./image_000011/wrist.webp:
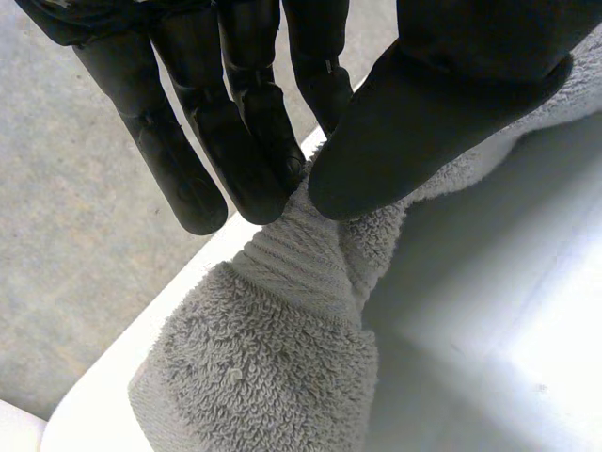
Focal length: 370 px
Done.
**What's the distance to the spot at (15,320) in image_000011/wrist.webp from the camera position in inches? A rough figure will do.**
22 inches

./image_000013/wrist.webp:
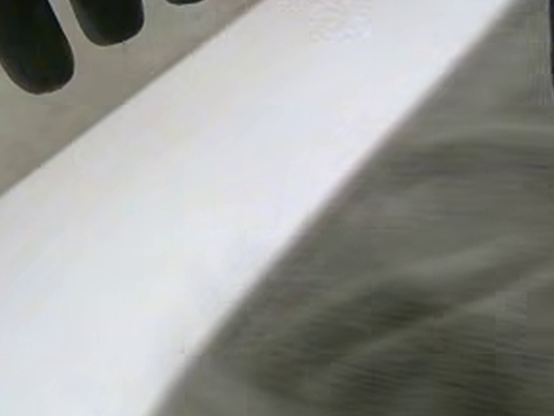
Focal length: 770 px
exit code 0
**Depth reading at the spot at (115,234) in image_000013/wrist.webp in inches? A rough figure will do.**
19 inches

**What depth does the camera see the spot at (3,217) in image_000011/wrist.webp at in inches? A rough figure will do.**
21 inches

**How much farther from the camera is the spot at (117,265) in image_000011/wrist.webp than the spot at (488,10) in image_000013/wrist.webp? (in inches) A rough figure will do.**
6 inches

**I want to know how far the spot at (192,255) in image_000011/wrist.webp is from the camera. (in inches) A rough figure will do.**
26 inches

